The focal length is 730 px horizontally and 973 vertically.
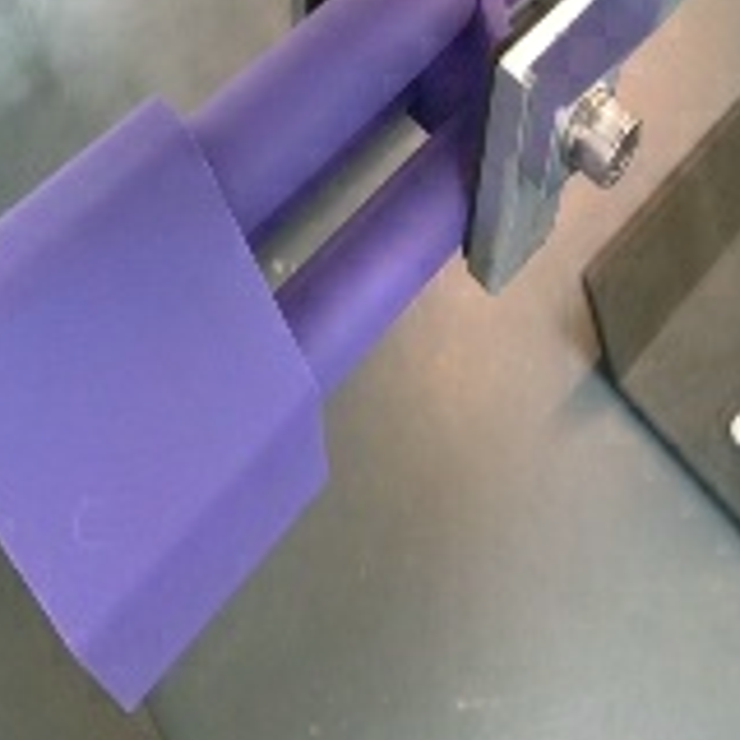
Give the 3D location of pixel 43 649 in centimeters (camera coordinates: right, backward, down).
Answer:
(-10.8, -24.5, 7.0)

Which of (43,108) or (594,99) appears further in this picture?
(43,108)

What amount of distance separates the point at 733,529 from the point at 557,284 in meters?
0.11

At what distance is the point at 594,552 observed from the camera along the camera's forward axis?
287 millimetres

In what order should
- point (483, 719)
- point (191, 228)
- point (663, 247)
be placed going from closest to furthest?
1. point (191, 228)
2. point (483, 719)
3. point (663, 247)

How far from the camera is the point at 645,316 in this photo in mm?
312

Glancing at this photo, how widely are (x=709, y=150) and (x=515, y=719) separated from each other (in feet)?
0.66

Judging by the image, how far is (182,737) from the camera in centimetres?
26.2

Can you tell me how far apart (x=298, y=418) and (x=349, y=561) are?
0.612 ft

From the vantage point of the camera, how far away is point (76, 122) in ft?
0.97

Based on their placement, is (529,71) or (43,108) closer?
(529,71)

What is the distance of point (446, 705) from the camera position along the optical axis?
0.873ft

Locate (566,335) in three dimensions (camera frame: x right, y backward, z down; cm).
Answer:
(8.8, -32.5, -1.2)

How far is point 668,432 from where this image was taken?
0.30m

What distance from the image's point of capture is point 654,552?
0.29 m

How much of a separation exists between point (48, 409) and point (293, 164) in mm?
49

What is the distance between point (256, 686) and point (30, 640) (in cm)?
7.8

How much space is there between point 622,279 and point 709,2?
0.644 feet

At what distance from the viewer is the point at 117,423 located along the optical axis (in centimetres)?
9.2

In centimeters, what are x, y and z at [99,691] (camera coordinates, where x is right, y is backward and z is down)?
(-9.1, -25.0, 8.1)

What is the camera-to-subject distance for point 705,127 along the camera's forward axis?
0.37 metres

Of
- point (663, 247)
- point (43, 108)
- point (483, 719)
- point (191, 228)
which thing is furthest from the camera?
point (663, 247)
